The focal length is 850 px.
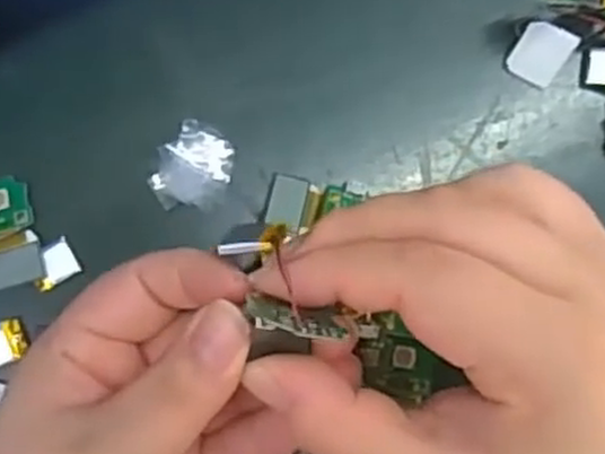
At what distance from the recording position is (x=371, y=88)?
0.32 m

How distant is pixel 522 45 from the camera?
32.2 centimetres

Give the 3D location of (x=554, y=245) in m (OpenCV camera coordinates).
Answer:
(0.061, 0.004, 0.220)

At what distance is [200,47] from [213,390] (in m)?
0.14

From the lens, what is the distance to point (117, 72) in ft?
1.00

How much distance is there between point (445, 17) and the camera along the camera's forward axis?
0.32 m

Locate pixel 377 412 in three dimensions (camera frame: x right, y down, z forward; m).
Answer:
(0.018, 0.045, 0.216)

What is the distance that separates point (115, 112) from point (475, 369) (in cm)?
16.6

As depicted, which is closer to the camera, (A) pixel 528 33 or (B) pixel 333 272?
(B) pixel 333 272

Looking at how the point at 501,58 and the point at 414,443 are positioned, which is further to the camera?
the point at 501,58

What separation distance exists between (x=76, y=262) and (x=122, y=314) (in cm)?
6.5

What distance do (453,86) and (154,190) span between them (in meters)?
0.12

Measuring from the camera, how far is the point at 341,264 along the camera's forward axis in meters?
0.21

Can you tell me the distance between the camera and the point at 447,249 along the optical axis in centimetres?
20.8

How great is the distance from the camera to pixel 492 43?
12.78 inches

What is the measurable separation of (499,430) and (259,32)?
0.555ft

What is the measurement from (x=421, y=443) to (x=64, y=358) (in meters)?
0.10

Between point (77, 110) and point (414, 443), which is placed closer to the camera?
point (414, 443)

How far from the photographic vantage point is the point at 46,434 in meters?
0.22

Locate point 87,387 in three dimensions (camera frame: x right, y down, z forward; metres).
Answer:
(-0.059, 0.044, 0.228)

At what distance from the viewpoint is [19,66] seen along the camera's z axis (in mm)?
304
